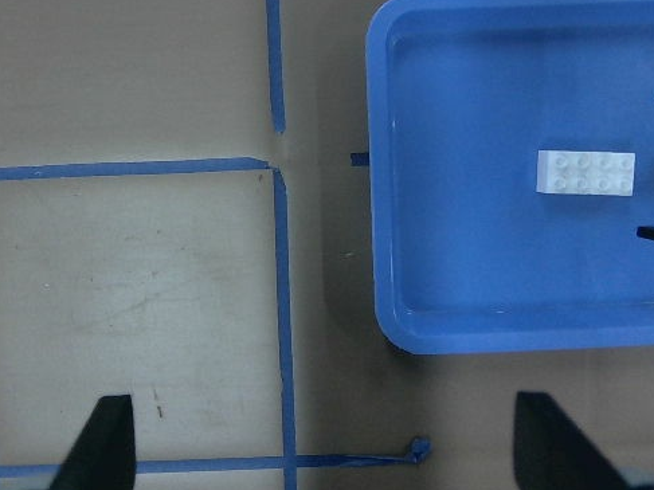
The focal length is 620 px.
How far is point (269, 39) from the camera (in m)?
0.482
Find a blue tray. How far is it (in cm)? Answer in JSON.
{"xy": [488, 77], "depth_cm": 48.0}
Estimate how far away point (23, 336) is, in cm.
49.4
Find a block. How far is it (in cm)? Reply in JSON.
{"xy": [566, 171], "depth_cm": 46.4}
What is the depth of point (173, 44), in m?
0.483
